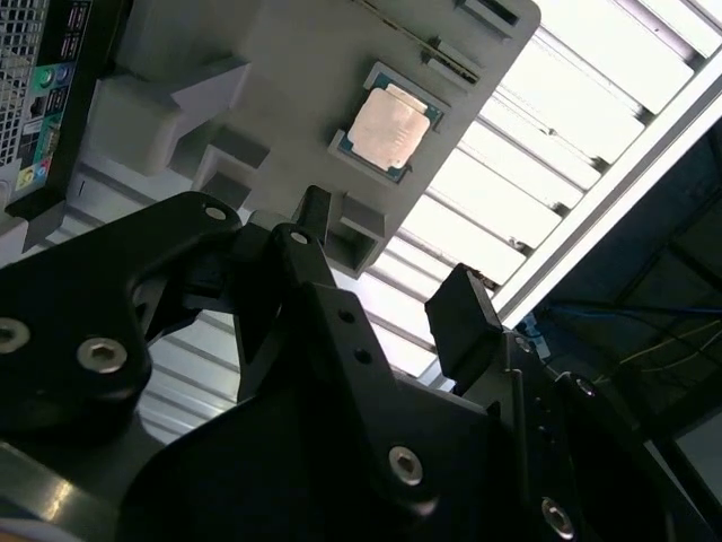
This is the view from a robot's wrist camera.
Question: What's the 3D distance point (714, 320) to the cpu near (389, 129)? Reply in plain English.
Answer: Point (714, 320) and the cpu near (389, 129) are 1523 millimetres apart.

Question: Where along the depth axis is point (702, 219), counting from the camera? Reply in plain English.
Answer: The range from the camera to point (702, 219) is 1184 millimetres.

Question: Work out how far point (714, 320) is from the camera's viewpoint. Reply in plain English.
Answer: The distance from the camera to point (714, 320) is 1346 millimetres.

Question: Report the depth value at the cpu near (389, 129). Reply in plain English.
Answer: From the viewpoint of this photo, the cpu near (389, 129) is 285 millimetres away.

